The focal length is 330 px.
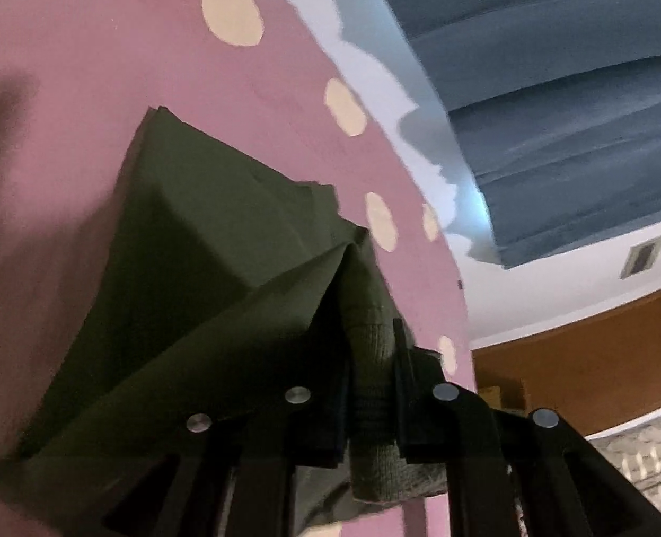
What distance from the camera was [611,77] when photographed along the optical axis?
1.532 feet

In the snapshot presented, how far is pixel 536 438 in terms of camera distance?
2.22 inches

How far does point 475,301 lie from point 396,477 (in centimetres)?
181.0

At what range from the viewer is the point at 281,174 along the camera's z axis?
0.315 meters

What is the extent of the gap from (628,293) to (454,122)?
6.957 ft

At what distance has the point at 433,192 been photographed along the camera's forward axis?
1.000 metres

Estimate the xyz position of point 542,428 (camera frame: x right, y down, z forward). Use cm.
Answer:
(4.8, 3.9, 5.8)

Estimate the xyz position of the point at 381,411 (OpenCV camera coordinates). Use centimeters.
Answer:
(1.3, 4.1, 8.5)

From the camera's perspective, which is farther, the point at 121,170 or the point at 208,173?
the point at 208,173

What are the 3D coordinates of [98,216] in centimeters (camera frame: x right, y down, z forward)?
(-13.2, -2.6, 14.9)

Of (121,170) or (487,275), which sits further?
(487,275)

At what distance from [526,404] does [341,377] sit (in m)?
2.297

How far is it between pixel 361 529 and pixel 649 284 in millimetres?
2544

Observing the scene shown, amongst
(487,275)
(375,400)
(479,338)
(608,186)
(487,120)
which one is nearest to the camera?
(375,400)

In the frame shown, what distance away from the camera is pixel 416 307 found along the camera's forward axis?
1.861ft

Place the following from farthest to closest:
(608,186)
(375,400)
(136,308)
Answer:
1. (608,186)
2. (136,308)
3. (375,400)

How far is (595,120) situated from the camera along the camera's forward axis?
56.1 cm

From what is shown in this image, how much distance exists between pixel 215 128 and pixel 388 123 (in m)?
0.646

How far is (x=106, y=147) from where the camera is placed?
15.6 cm

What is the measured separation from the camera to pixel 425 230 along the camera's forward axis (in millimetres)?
707

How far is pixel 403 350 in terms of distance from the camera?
0.319 ft

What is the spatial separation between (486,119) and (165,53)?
0.698 m

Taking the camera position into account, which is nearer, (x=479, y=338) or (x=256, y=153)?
(x=256, y=153)
